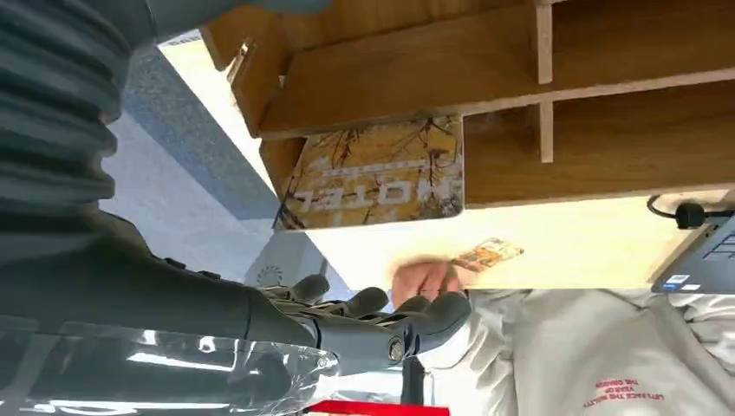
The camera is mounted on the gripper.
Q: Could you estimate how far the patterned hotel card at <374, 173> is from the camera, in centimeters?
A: It's roughly 11.0 cm from the lens.
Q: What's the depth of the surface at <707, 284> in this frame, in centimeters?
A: Its depth is about 44.3 cm.
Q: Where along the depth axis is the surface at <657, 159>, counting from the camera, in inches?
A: That's 4.5 in.
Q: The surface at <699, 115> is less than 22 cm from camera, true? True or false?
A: True
